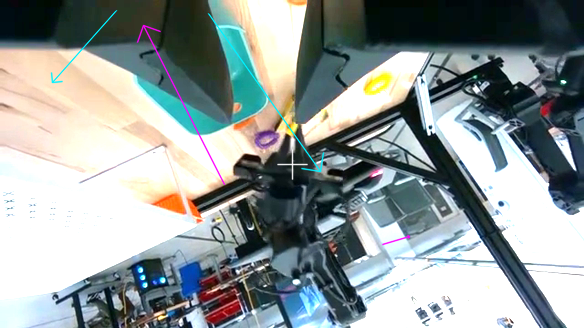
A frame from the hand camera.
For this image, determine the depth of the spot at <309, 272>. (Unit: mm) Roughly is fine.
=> 471 millimeters from the camera.
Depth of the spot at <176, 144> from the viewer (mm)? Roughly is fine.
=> The camera is 478 millimeters from the spot at <176, 144>.
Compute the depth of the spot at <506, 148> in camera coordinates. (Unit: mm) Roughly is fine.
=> Depth: 3311 millimeters.
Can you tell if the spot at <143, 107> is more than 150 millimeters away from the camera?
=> Yes.
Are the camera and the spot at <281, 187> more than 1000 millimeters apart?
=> No.
